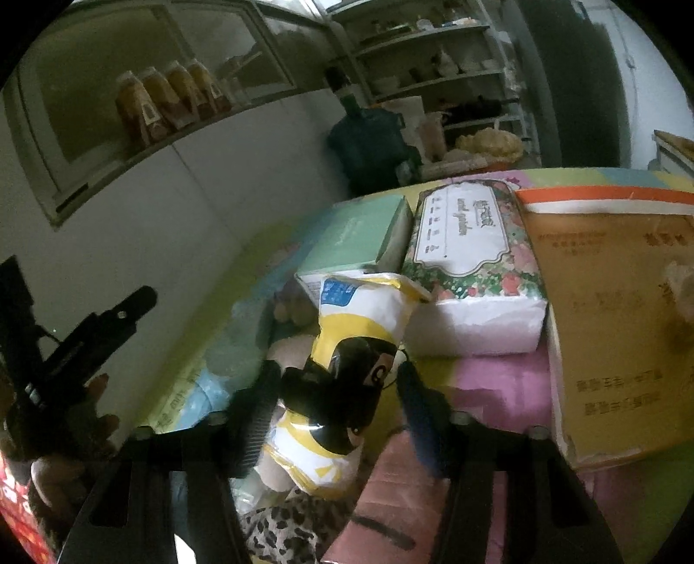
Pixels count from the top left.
The camera is separated from the spot at (159, 171) by 13.1 inches.
Between the yellow-and-black snack bag seen at (351, 372) and the spot at (194, 463), the one that lies farther from the camera is the yellow-and-black snack bag seen at (351, 372).
The spot at (525, 132) has a depth from the camera of 49.5 inches.
As for the spot at (453, 152) and the spot at (370, 277), the farther away is the spot at (453, 152).
The spot at (564, 258) is at a depth of 6.2 inches.
Along the camera's viewing axis, the spot at (501, 444) is 2.6 inches out.
In the real scene, the spot at (370, 277) and the yellow-and-black snack bag seen at (351, 372) are separated by 1.7 inches, point to point.
